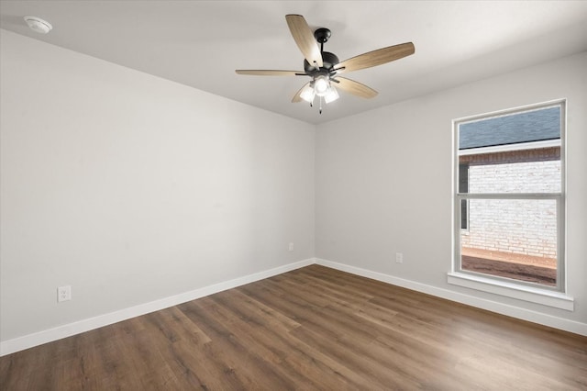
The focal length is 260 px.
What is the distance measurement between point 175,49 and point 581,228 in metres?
3.92

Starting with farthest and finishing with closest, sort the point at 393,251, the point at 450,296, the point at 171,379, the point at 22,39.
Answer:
the point at 393,251 > the point at 450,296 > the point at 22,39 > the point at 171,379

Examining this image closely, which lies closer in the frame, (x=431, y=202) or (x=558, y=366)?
(x=558, y=366)

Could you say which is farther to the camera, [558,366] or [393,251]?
[393,251]

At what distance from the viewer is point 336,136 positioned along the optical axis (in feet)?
14.0

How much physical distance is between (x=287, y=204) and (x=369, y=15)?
2817 mm

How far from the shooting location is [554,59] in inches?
93.7

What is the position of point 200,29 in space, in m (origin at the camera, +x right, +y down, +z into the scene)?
(-0.72, -1.28, 1.98)

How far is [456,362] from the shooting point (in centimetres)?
189

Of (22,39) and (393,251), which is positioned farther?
(393,251)

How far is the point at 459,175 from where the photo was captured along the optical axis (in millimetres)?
3082

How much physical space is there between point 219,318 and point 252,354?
2.33 feet

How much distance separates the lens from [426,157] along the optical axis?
3.24 metres

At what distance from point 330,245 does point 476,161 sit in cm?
238

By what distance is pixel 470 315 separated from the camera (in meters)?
2.62

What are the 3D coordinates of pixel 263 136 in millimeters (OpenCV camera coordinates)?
(-445, -883, 3822)

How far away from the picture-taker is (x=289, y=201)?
165 inches

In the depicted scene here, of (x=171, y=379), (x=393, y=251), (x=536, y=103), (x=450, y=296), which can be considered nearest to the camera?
(x=171, y=379)

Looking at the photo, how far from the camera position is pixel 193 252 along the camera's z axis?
307 centimetres

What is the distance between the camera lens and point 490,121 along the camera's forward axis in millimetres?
2879

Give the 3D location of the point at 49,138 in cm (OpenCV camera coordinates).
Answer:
(-206, -48, 216)

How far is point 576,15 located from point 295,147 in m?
3.19

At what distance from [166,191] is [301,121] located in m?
2.48
